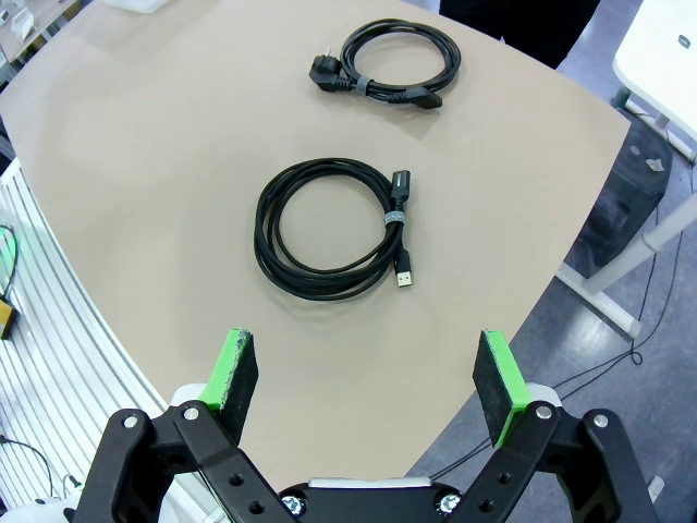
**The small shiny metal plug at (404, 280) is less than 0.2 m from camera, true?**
no

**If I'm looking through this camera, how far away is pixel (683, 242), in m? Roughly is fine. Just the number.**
1.16

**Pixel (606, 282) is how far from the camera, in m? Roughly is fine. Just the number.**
1.01

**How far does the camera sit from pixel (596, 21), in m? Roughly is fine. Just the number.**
1.62

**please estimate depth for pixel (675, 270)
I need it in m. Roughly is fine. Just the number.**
1.13

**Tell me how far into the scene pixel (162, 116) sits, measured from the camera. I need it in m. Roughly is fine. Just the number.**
0.48

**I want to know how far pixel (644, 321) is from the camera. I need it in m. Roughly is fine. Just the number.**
1.10

